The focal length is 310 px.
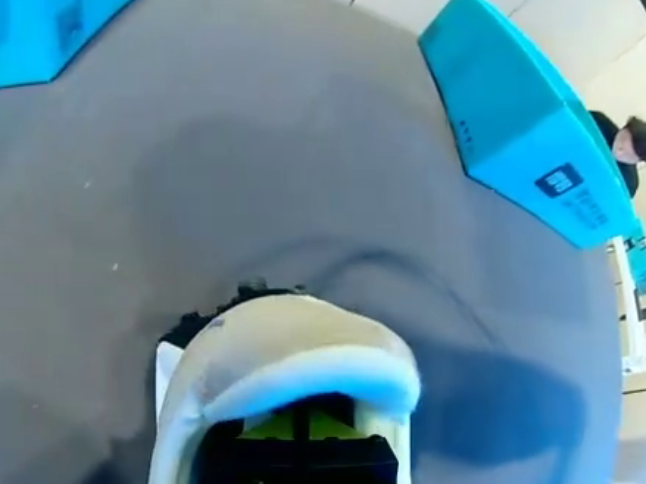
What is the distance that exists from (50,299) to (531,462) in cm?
44.4

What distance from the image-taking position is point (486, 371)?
221 millimetres

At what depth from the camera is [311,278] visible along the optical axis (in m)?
0.187

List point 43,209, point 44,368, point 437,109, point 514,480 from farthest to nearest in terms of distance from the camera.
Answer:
point 437,109 → point 514,480 → point 43,209 → point 44,368

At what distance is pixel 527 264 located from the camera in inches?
12.05

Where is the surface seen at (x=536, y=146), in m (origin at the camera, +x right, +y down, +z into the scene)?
(0.209, -0.103, 0.244)

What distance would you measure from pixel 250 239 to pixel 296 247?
0.094 feet

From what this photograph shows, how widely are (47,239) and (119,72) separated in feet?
0.503

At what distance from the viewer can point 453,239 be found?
256mm

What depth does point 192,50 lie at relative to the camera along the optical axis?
0.742 feet

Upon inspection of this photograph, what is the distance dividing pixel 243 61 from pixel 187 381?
27.2 cm

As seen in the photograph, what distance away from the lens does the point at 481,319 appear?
238 millimetres

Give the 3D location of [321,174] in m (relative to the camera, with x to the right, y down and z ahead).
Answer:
(-0.001, -0.049, 0.221)

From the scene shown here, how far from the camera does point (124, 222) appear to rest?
15.3 centimetres

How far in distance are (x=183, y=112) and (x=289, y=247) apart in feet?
0.422

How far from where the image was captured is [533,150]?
0.821 feet

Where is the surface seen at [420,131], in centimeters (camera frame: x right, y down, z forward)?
(10.1, -11.7, 29.9)

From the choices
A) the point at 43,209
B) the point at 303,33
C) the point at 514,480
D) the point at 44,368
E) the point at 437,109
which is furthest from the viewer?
the point at 437,109

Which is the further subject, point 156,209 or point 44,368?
point 156,209

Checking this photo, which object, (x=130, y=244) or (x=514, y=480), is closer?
(x=130, y=244)

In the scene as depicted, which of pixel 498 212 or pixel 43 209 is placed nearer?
pixel 43 209

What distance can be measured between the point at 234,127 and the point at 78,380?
19.1cm

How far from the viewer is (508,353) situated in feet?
0.792
